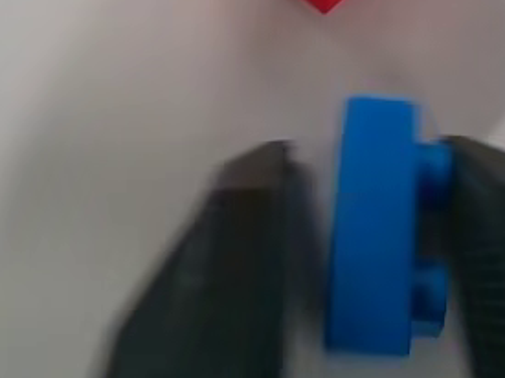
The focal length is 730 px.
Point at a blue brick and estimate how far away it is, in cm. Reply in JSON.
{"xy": [384, 296], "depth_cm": 8.5}
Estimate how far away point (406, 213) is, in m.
0.087
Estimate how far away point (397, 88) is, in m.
0.112
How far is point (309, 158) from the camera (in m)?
0.106
